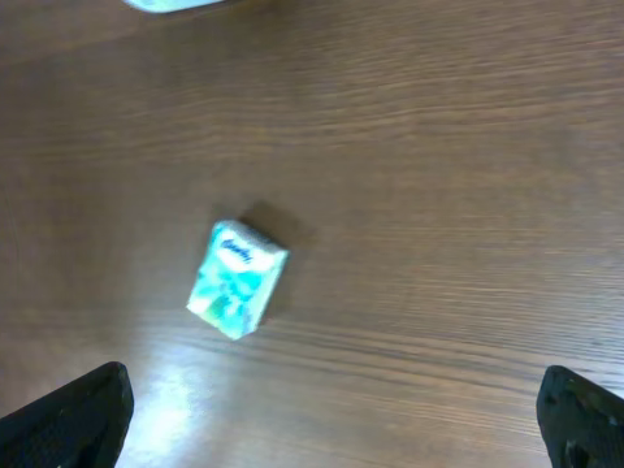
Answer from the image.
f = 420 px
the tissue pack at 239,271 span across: 6 cm
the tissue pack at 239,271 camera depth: 30 cm
